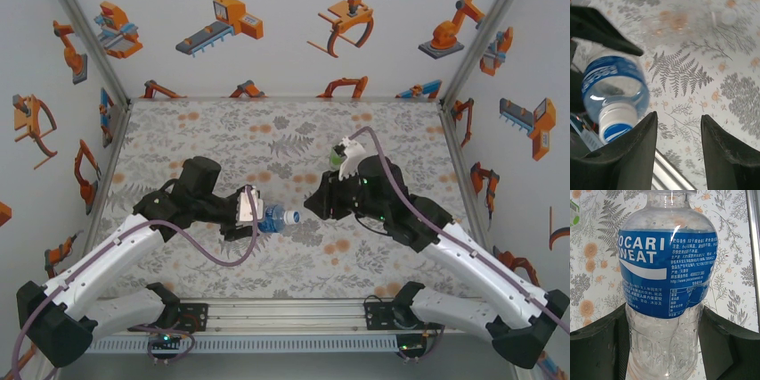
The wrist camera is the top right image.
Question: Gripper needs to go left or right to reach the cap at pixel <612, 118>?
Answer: Left.

